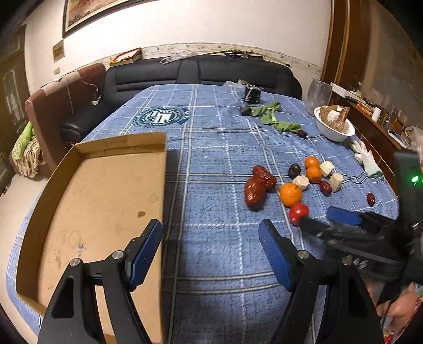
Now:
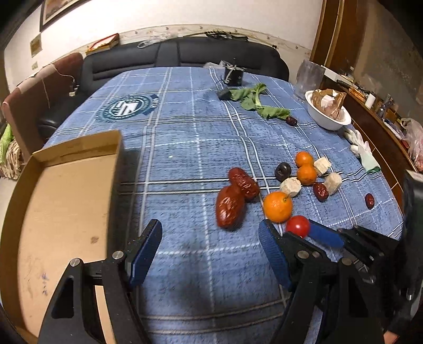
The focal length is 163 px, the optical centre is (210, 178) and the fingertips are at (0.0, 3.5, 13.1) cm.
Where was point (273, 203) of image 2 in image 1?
[287, 190]
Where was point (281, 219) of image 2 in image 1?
[292, 202]
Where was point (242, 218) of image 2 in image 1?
[264, 203]
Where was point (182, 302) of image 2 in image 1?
[216, 264]
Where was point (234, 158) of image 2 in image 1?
[256, 160]
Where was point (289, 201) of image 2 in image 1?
[299, 190]
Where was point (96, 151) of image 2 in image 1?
[139, 148]
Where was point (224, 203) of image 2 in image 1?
[251, 187]
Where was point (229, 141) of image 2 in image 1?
[251, 147]
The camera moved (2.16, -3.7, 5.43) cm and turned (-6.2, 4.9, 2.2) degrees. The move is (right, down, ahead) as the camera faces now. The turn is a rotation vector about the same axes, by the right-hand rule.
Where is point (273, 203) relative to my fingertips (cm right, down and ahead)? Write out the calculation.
Match in image 1: (287, 190)
Lens distortion: small
Corrected for the turn = (287, 190) rotated by (6.2, -4.9, -2.2) degrees = (271, 170)
Disparity in y = 170 − 203 = -33 px
Pixels from centre = 170 − 178 = -8 px
Depth = (focal length × move down − pixels from centre × move ahead) / disparity = (163 × (-3.7) − (-8) × 5.43) / (-33) = (-603.1 − (-43.44)) / (-33) = -559.66 / (-33) = 17.0 cm
Right of the camera ≈ 7.0 cm
Down from the camera ≈ 2.9 cm
Offset = (right, down, depth) − fingertips = (7.0, 2.9, 17.0) − (0.0, 3.5, 13.1) = (7.0, -0.6, 3.9) cm
Is that point where the fingertips would close? no
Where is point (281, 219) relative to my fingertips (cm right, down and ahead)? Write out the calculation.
Match in image 1: (292, 202)
Lens distortion: large, but it mostly cancels out here
Corrected for the turn = (292, 202) rotated by (6.2, -4.9, -2.2) degrees = (275, 181)
Disparity in y = 181 − 219 = -38 px
Pixels from centre = 181 − 178 = 3 px
Depth = (focal length × move down − pixels from centre × move ahead) / disparity = (163 × (-3.7) − 3 × 5.43) / (-38) = (-603.1 − 16.29) / (-38) = -619.39 / (-38) = 16.3 cm
Right of the camera ≈ 7.7 cm
Down from the camera ≈ 4.5 cm
Offset = (right, down, depth) − fingertips = (7.7, 4.5, 16.3) − (0.0, 3.5, 13.1) = (7.7, 1.0, 3.2) cm
Is that point where the fingertips would close? no
